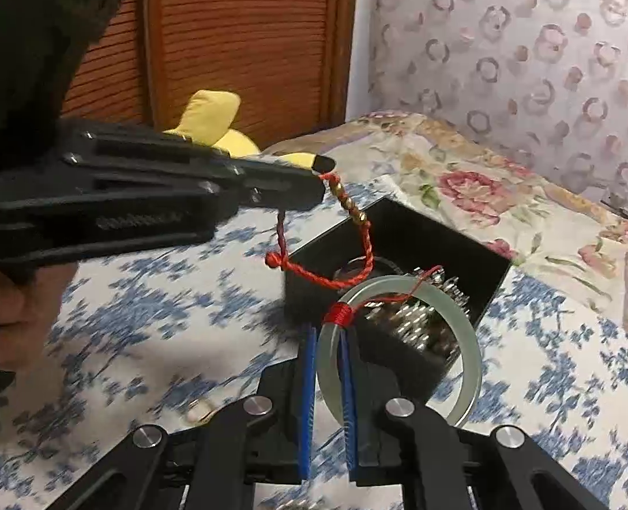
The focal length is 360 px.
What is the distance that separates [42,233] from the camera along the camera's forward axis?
7.1 centimetres

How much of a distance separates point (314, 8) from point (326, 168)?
70.8cm

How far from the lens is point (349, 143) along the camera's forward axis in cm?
112.4

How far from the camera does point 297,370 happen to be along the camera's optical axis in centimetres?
9.7

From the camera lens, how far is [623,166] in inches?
52.31

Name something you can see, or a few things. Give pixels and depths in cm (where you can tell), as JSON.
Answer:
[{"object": "pale green bangle", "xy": [451, 351]}, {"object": "black box", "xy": [411, 230], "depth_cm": 30.5}, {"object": "red cord bracelet", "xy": [358, 236]}]

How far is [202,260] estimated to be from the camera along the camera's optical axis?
0.325 m

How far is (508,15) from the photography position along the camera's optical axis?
4.474ft

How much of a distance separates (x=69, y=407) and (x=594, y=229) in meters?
1.326

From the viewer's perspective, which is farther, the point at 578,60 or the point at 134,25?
the point at 578,60

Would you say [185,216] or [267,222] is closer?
[185,216]

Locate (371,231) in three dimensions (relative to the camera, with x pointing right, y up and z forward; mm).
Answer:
(51, 21, 317)

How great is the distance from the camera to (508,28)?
1.410 meters

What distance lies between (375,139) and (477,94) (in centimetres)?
102.9

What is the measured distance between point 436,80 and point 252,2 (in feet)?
4.598

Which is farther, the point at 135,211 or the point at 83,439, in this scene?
the point at 83,439

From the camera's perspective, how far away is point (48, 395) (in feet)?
0.649

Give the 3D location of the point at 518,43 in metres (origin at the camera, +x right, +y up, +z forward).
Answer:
(1.086, 1.136, 1.418)
